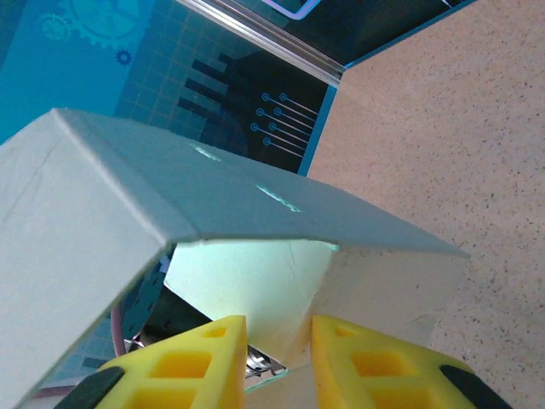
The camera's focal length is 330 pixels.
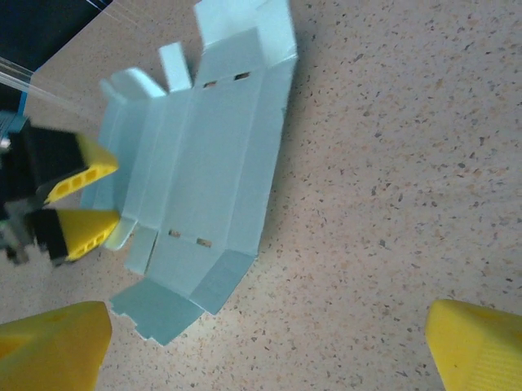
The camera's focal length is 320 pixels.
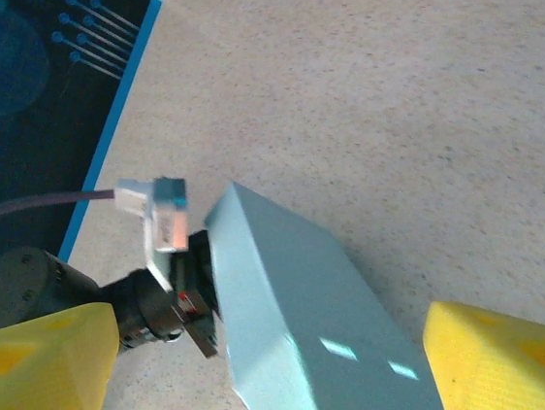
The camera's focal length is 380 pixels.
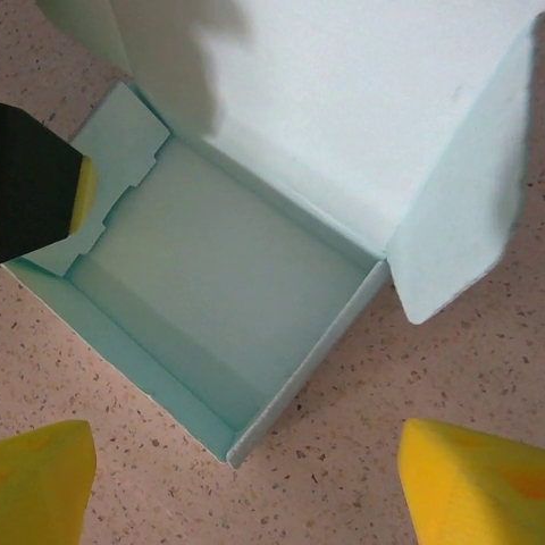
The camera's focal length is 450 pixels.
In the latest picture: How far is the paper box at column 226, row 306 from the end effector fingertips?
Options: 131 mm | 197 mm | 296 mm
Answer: 131 mm
